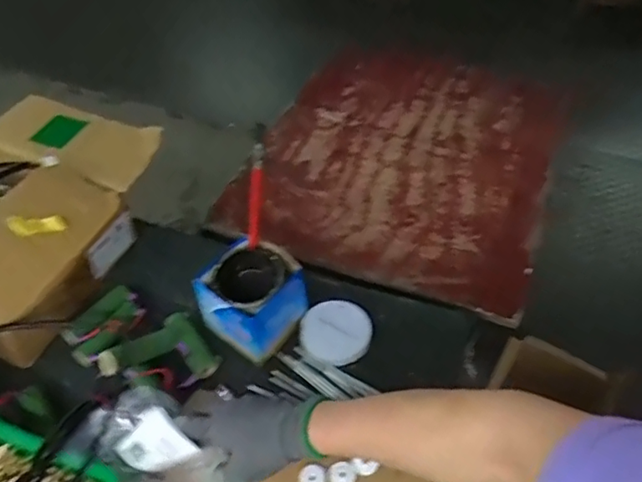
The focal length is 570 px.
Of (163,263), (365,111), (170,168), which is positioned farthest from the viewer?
(170,168)

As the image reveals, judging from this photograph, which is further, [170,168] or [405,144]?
[170,168]

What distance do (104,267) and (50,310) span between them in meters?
0.093

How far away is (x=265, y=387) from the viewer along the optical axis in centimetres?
68.5

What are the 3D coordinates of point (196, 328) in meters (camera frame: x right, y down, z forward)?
(-0.156, 0.110, 0.716)

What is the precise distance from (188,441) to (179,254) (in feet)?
1.078

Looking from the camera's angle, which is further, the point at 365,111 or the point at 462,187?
the point at 365,111

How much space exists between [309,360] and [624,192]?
4.858ft

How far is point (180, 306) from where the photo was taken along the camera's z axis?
2.482 feet

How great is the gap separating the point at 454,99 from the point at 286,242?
1.505 feet

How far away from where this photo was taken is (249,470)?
51.1 centimetres

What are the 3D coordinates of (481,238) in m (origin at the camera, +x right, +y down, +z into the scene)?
(0.241, -0.004, 0.856)

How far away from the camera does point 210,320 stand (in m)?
0.704

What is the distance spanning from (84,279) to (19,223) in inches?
4.10

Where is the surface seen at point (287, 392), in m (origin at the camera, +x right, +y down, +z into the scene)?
(-0.039, 0.180, 0.678)

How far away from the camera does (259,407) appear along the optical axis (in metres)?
0.551

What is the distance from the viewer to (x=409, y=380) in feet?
2.378

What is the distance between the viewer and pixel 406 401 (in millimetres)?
455

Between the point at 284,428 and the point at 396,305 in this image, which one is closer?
the point at 284,428

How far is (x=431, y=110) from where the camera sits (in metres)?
1.127

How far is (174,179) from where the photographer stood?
1.989m

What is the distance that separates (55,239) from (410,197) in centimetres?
52.4

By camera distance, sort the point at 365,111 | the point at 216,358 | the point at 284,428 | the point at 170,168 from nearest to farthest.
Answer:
the point at 284,428 < the point at 216,358 < the point at 365,111 < the point at 170,168
